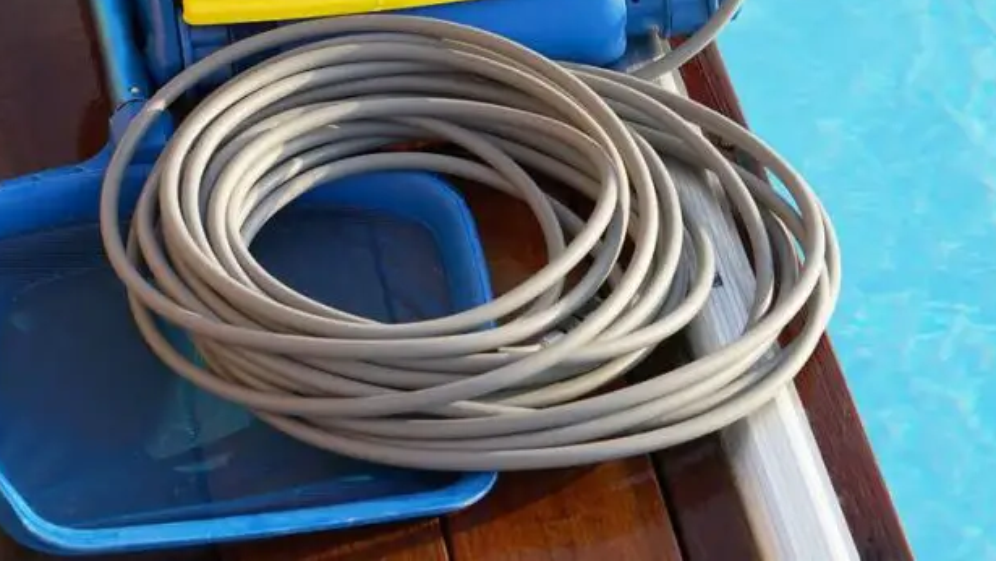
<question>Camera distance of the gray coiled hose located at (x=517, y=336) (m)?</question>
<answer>1.77 m</answer>
